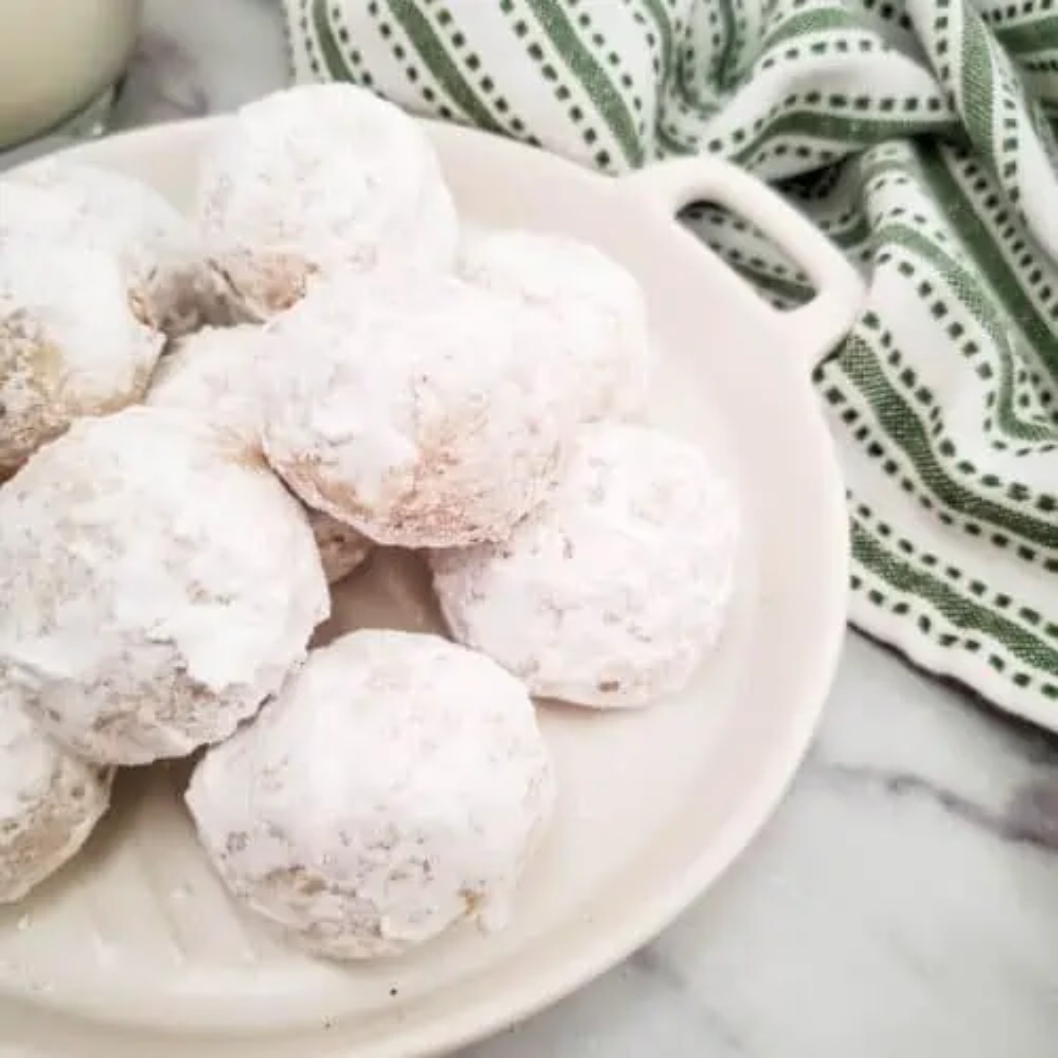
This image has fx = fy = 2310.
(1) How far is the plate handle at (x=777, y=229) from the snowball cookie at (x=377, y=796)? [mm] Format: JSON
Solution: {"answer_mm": 110}
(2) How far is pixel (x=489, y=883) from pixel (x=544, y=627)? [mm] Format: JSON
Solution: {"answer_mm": 34}
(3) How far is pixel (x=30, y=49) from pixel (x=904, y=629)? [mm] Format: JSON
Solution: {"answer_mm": 143}
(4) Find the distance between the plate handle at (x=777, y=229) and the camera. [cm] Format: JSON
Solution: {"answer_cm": 32.2}
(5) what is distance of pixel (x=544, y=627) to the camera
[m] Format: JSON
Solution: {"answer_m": 0.278}
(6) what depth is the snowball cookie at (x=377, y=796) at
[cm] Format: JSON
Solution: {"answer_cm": 25.7}
